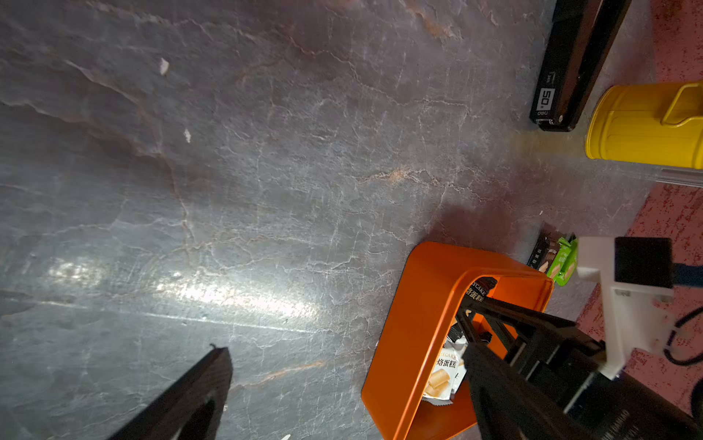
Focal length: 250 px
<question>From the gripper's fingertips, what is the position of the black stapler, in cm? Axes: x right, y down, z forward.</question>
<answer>(21.4, -21.5, 12.6)</answer>
